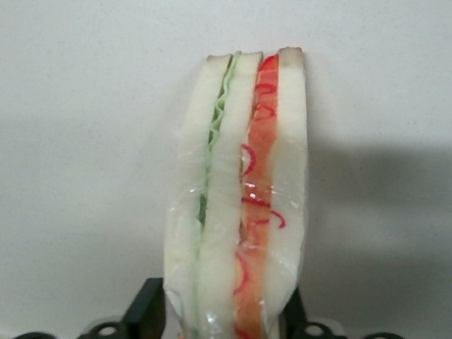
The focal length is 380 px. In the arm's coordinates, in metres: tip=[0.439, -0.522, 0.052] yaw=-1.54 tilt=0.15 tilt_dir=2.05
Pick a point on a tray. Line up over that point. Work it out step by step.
Tray: at (426, 51)
Where the gripper would land: (223, 296)
Error right in the picture ≈ 0.086 m
Error up in the picture ≈ 0.102 m
Picture right, in the arm's axes = (cos(yaw), sin(yaw)) = (cos(-1.54), sin(-1.54)) = (0.031, -1.000)
Picture up, in the arm's axes = (-sin(yaw), cos(yaw)) = (1.000, 0.031)
Move = error right · picture right + error up · picture up = 0.086 · (0.031, -1.000) + 0.102 · (1.000, 0.031) = (0.105, -0.083) m
Goal = tip + move = (0.439, -0.522) + (0.105, -0.083) = (0.544, -0.605) m
Distance to move = √(0.105² + (-0.083)²) = 0.134 m
Lined up before moving (within 0.02 m)? 0.134 ≥ 0.02, so no
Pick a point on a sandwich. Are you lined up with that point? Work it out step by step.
Sandwich: at (238, 189)
Where the gripper would land: (223, 296)
Error right in the picture ≈ 0.010 m
Error up in the picture ≈ 0.052 m
Picture right, in the arm's axes = (cos(yaw), sin(yaw)) = (cos(-1.54), sin(-1.54)) = (0.031, -1.000)
Picture up, in the arm's axes = (-sin(yaw), cos(yaw)) = (1.000, 0.031)
Move = error right · picture right + error up · picture up = 0.010 · (0.031, -1.000) + 0.052 · (1.000, 0.031) = (0.052, -0.008) m
Goal = tip + move = (0.439, -0.522) + (0.052, -0.008) = (0.491, -0.530) m
Distance to move = √(0.052² + (-0.008)²) = 0.053 m
Lined up (within 0.02 m)? 0.053 ≥ 0.02, so no
